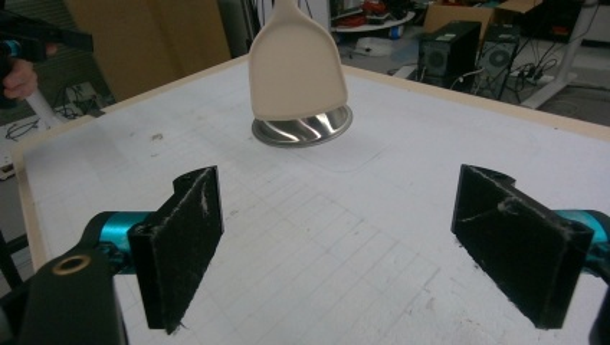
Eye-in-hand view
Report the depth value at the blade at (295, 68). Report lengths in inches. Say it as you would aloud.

Fifteen inches.

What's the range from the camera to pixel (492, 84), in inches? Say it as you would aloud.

Sixty-two inches.

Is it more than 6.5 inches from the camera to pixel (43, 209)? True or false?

True.

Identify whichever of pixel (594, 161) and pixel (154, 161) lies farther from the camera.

Pixel (154, 161).

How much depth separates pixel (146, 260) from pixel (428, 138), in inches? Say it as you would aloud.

Thirteen inches.

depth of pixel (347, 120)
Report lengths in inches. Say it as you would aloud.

Seventeen inches.

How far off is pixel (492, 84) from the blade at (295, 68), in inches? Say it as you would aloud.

Sixty-two inches.

